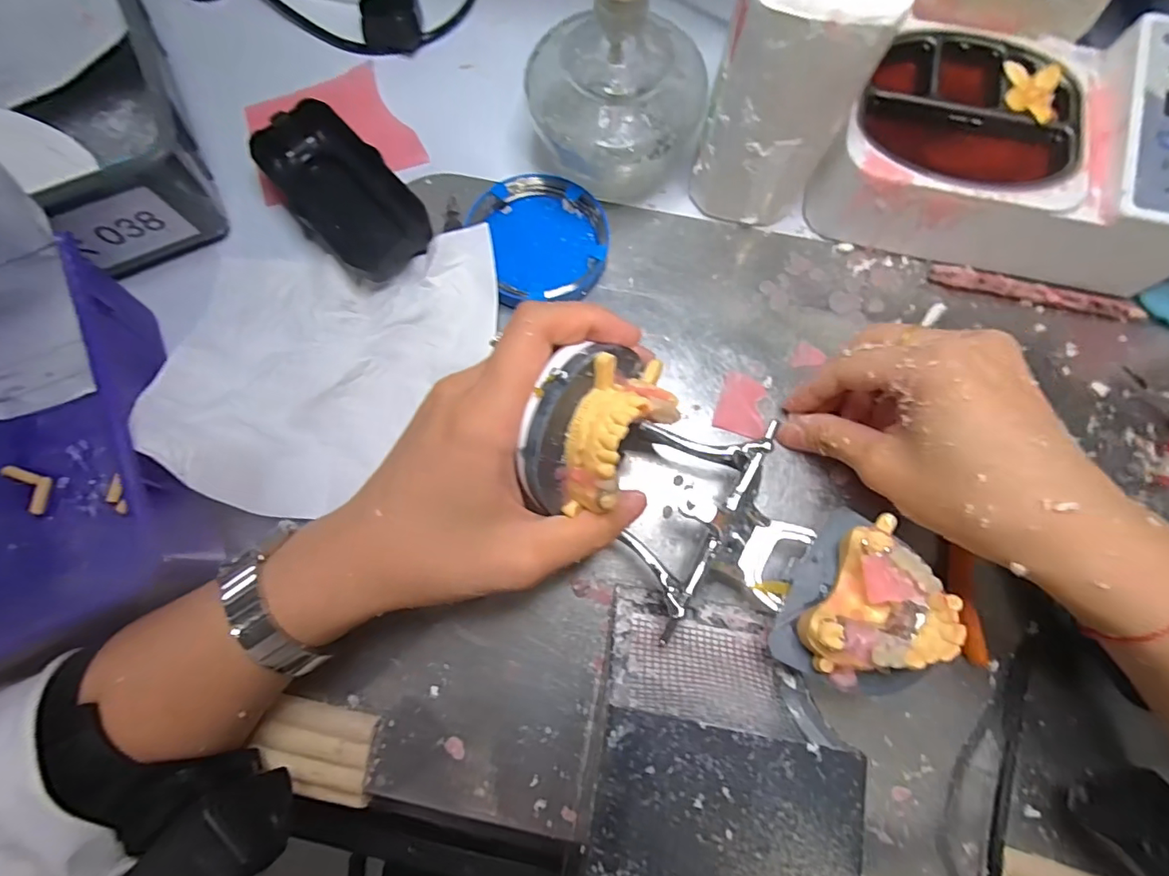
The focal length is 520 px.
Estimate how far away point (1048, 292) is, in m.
0.288
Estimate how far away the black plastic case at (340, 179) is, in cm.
29.4
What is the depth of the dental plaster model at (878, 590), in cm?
21.1
